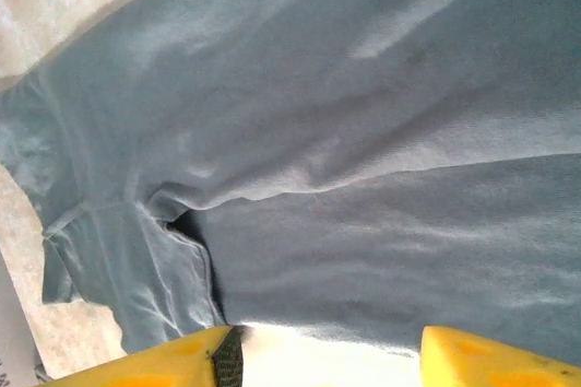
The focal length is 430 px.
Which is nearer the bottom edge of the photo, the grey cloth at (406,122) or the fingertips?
The fingertips are closer to the bottom edge than the grey cloth at (406,122).
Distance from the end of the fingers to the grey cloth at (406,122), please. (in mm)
116 millimeters from the fingertips.
